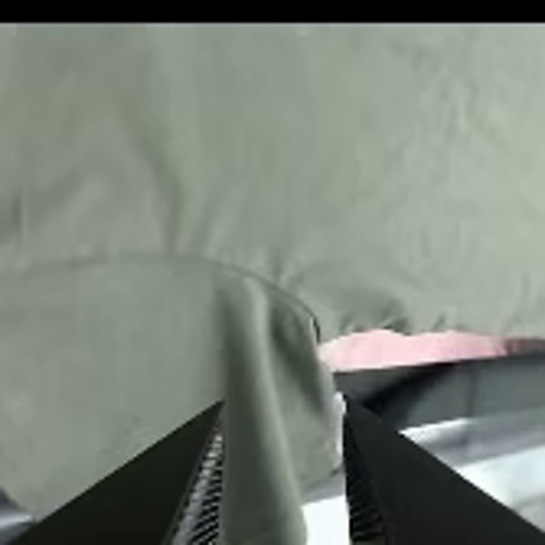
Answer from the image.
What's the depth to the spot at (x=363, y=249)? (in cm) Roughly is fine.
The z-distance from the camera to the spot at (x=363, y=249) is 44cm.

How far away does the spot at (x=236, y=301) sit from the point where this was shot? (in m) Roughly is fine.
From the lens, the spot at (x=236, y=301) is about 0.39m away.

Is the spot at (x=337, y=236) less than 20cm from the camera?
no

